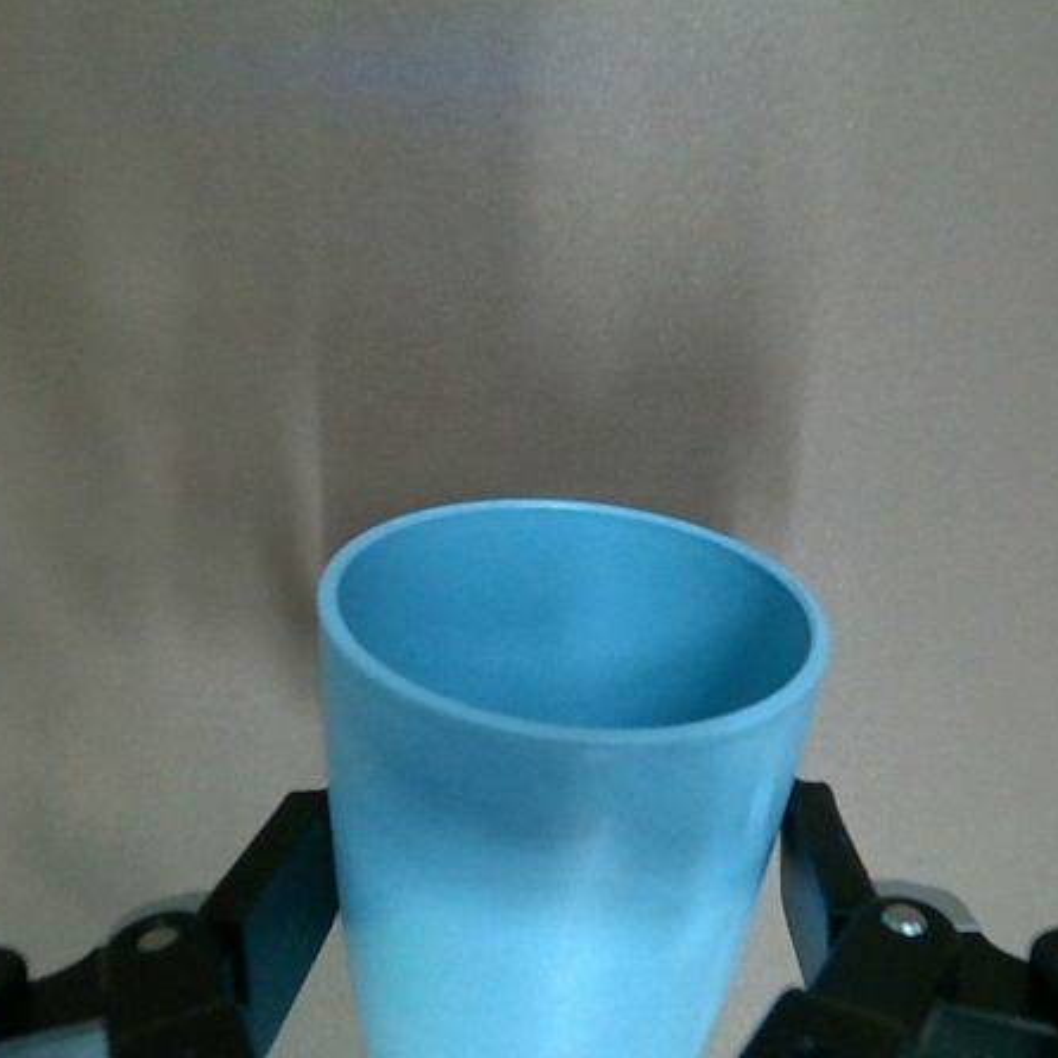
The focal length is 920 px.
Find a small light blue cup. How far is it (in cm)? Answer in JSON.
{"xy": [570, 684], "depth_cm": 18.2}
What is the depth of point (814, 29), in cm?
16.2
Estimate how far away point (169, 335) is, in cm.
16.3
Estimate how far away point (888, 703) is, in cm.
19.7
